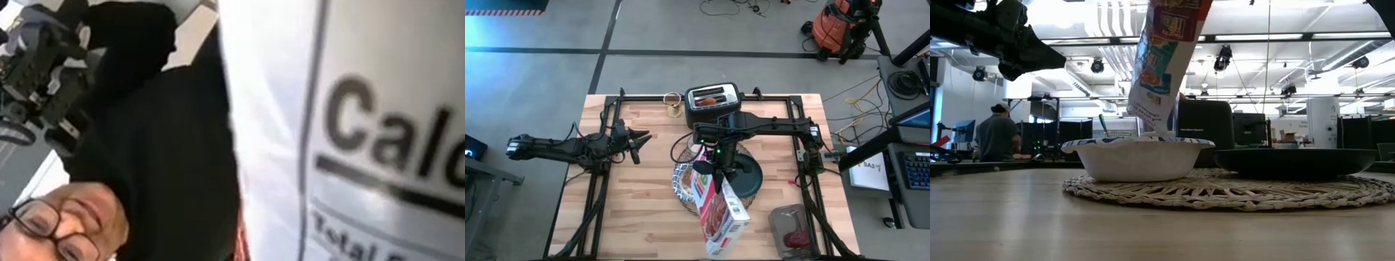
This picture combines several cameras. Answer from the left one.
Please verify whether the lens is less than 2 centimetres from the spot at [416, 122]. nope
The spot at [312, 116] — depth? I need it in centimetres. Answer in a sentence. The spot at [312, 116] has a depth from the camera of 4.6 centimetres.
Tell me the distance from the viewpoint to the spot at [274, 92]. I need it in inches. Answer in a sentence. From the viewpoint of this photo, the spot at [274, 92] is 1.9 inches away.
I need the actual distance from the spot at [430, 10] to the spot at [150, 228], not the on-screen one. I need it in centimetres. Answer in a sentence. A straight line from the spot at [430, 10] to the spot at [150, 228] would be 66.7 centimetres long.
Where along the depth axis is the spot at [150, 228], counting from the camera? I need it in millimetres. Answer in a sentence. From where the picture was taken, the spot at [150, 228] is about 670 millimetres away.
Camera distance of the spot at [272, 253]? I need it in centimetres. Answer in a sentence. The spot at [272, 253] has a depth from the camera of 5.9 centimetres.
